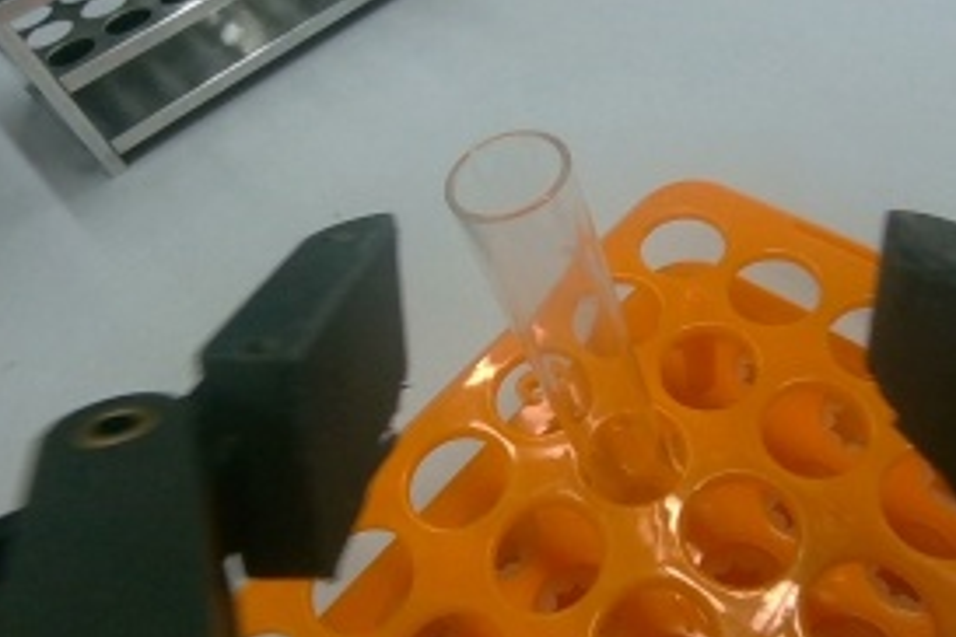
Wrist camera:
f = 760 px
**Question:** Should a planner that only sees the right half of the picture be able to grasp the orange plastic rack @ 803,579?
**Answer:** yes

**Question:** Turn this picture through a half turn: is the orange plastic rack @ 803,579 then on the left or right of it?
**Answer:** left

